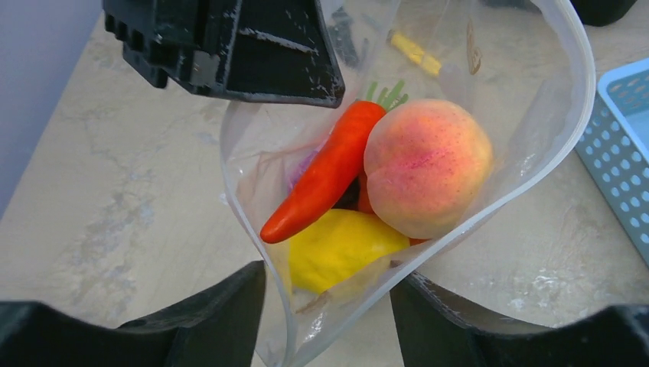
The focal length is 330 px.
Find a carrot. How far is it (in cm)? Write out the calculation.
Position in the image: (334, 168)
Opposite edges: (310, 165), (346, 190)
Span in pixels = √((346 - 310)² + (190 - 165)²) = 44 px
True span ≈ 2.5 cm
Depth = focal length · true span / span in pixels = 330 · 2.5 / 44 = 18.8 cm
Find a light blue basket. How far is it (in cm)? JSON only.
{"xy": [614, 141], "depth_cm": 27.7}
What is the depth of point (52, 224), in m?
0.442
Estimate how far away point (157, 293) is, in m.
0.379
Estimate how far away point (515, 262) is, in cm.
31.7
